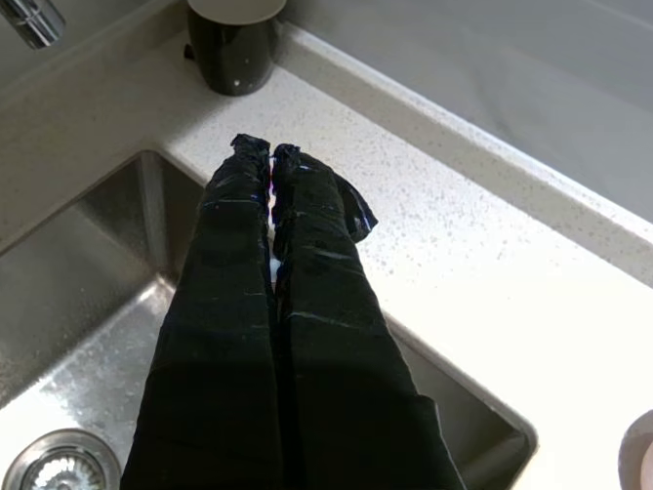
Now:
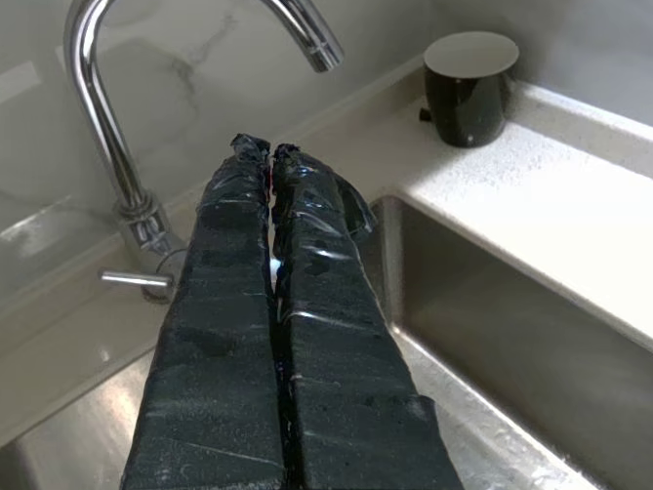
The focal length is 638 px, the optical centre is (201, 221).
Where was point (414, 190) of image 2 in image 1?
[174, 147]
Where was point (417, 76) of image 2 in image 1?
[180, 8]
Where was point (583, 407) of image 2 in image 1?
hidden
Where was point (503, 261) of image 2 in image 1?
hidden
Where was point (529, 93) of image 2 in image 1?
[297, 38]
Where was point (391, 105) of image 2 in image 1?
[152, 40]
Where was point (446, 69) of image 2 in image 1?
[209, 13]
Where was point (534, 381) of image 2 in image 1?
hidden
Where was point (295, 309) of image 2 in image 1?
on the gripper
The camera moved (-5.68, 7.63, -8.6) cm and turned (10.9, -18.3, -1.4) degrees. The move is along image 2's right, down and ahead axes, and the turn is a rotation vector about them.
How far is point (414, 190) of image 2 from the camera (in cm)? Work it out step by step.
Match in image 1: (174, 147)
Lens distortion: small
With the camera's turn undone = (174, 147) rotated by (-10.9, 18.3, 1.4) degrees = (383, 271)
Shift in y = 271 − 190 = 81 px
Pixels from centre = 271 − 221 = 50 px
Depth = (focal length × move down − pixels from centre × move ahead) / shift = (638 × 7.63 − 50 × (-8.6)) / 81 = (4867.94 − (-430)) / 81 = 5297.94 / 81 = 65.4 cm
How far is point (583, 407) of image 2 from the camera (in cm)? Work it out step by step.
Match in image 1: hidden, so can't triangulate
Depth ≈ 57.1 cm
